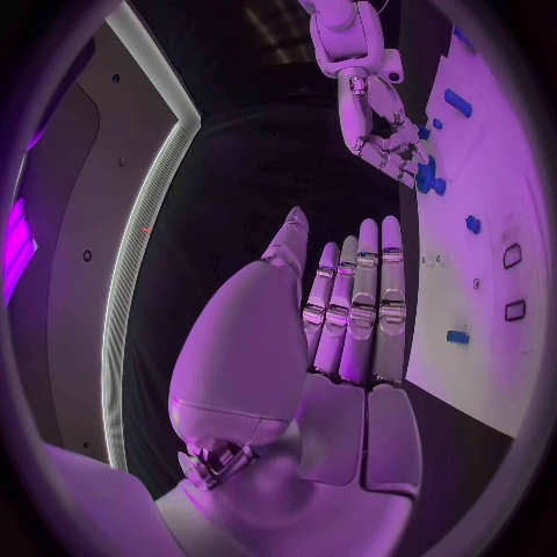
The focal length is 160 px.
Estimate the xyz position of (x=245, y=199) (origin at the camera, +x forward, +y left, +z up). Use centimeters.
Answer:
(69.8, 17.2, 30.5)

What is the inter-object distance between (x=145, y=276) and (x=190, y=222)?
1.528 ft

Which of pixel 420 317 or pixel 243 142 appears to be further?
pixel 243 142

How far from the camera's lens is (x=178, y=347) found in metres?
0.63

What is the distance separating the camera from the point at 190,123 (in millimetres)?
999

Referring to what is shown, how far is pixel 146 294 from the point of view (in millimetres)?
779

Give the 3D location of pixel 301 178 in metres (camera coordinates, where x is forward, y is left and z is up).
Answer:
(0.637, -0.085, 0.357)

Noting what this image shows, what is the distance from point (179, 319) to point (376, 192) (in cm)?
99.1

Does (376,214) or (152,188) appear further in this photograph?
(152,188)

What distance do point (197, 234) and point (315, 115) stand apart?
84.4 centimetres

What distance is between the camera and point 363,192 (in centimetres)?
54.7

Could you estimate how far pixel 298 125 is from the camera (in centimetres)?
71.5

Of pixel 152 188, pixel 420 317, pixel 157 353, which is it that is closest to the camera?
pixel 420 317

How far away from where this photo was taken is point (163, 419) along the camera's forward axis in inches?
22.16

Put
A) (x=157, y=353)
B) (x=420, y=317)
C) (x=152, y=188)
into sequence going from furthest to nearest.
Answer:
(x=152, y=188)
(x=157, y=353)
(x=420, y=317)

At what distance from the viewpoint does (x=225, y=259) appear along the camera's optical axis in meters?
0.66

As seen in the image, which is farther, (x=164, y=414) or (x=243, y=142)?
(x=243, y=142)

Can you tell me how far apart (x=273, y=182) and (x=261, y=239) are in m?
0.23

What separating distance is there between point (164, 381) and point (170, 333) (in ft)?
0.69

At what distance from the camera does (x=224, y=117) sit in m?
0.98

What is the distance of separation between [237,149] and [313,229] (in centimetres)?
66.4

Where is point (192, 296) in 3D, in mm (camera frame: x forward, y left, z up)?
(668, 420, -63)

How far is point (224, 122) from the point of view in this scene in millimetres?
959
